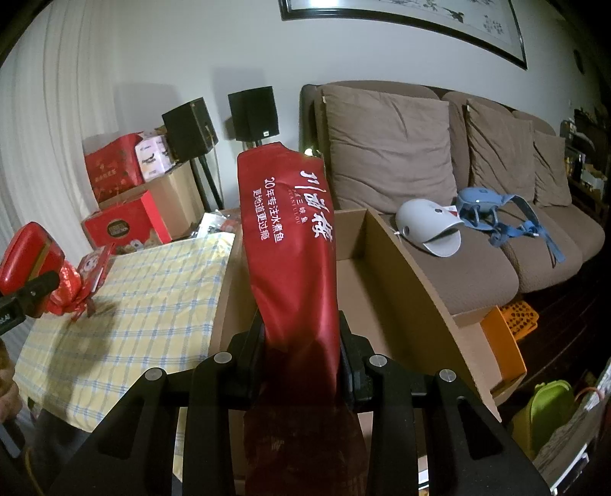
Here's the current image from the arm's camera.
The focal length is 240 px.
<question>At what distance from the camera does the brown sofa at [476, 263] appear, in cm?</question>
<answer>Approx. 55.0 cm.</answer>
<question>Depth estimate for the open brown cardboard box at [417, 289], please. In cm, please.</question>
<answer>Approx. 25.5 cm.</answer>
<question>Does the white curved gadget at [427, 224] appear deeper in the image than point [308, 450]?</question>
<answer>Yes.</answer>
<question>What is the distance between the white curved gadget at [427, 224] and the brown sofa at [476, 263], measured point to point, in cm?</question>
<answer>Approx. 20.3 cm.</answer>
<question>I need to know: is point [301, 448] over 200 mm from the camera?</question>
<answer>No.</answer>
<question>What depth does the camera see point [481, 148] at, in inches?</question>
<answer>Approx. 30.0 in.</answer>
